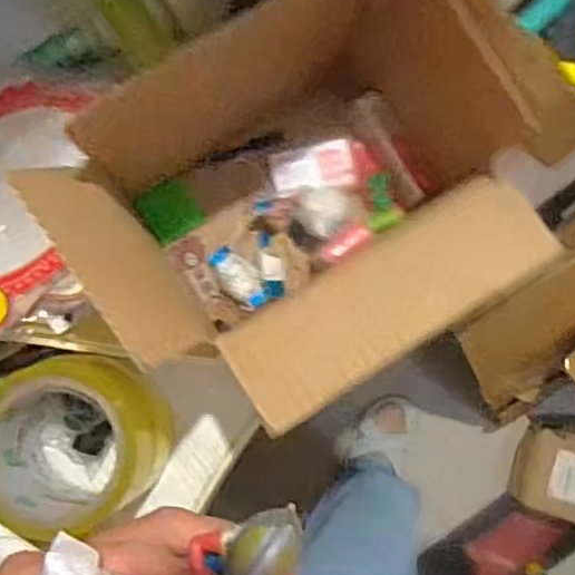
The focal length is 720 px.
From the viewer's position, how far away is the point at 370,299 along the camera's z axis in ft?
1.141

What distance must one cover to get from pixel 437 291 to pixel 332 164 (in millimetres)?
155

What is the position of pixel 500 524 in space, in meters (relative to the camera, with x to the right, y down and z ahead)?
(0.366, 0.406, 1.184)

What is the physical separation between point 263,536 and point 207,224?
0.294 metres

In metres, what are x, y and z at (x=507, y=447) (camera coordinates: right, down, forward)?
(0.405, 0.294, 1.278)

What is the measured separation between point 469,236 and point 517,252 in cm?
2.5

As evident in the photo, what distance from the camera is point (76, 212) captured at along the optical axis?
0.334 meters

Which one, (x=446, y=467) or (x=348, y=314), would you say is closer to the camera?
(x=348, y=314)

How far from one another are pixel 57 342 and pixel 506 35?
1.082 ft

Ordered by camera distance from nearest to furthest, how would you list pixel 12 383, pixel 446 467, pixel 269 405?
pixel 269 405
pixel 12 383
pixel 446 467

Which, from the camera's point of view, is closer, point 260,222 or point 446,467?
point 260,222

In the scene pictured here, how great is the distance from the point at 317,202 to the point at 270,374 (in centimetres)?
14.0

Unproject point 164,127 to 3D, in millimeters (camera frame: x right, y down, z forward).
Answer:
(-64, -83, 390)

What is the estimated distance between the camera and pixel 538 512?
1.146 meters

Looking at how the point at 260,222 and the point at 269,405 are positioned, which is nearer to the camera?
the point at 269,405

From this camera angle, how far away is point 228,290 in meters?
0.454

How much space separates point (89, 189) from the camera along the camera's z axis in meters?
0.354

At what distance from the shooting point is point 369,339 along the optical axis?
0.338 m

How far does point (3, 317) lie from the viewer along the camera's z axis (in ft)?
1.510

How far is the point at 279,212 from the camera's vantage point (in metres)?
0.459

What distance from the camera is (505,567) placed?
3.831 ft

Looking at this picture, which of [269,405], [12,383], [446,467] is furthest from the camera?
[446,467]

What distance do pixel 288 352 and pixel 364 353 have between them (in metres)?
0.036
